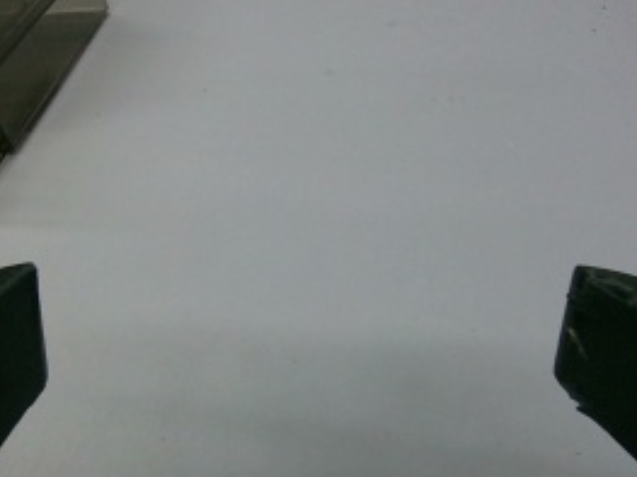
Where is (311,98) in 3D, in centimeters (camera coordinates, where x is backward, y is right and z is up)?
(-24.6, -0.4, 6.5)

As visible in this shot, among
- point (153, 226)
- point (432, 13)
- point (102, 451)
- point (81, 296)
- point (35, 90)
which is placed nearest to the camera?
point (102, 451)

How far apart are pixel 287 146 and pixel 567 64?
0.433 feet

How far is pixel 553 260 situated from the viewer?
181 millimetres

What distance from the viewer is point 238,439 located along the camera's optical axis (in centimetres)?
14.5

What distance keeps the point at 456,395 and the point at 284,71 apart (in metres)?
0.17

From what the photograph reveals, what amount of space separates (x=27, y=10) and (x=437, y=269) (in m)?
0.22

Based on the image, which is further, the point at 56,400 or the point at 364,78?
the point at 364,78

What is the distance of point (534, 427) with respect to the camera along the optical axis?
0.480 feet

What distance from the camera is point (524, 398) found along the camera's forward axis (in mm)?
151

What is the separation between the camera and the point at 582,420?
0.483 ft

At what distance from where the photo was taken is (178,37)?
290 mm

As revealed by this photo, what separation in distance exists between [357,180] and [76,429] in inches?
5.22

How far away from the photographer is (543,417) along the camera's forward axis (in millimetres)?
148

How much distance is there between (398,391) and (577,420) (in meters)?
0.05

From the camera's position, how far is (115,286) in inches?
7.10

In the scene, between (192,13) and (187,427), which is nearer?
(187,427)

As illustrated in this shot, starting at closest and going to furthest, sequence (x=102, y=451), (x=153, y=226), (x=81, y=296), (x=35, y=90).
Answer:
(x=102, y=451), (x=81, y=296), (x=153, y=226), (x=35, y=90)

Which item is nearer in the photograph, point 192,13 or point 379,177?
point 379,177

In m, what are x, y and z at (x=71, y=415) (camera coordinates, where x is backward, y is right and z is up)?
(-0.150, -0.075, -0.054)

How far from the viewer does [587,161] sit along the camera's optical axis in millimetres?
210

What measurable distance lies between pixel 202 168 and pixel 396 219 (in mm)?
83

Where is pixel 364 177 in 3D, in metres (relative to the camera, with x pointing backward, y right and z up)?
(-0.210, 0.017, 0.024)
